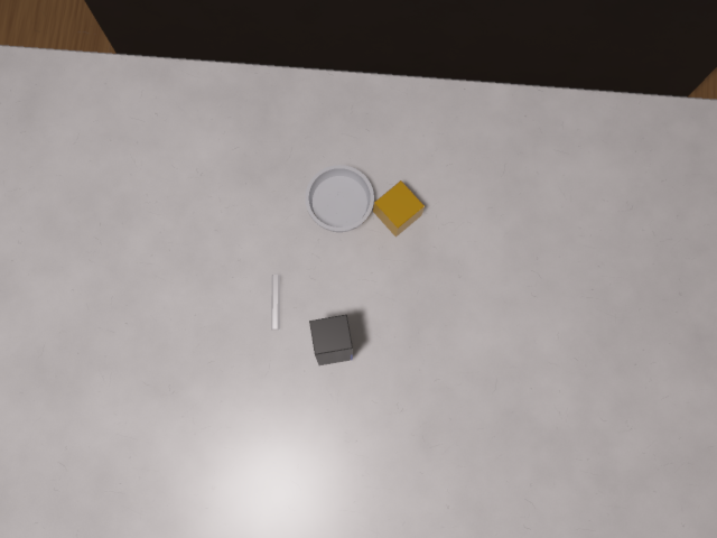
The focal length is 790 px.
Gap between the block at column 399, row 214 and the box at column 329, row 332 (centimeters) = 8.7 centimeters
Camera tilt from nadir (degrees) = 12 degrees
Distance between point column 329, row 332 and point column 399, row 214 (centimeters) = 12.6 centimeters
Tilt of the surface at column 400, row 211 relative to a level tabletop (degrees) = 0 degrees
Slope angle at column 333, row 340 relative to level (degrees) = 0 degrees
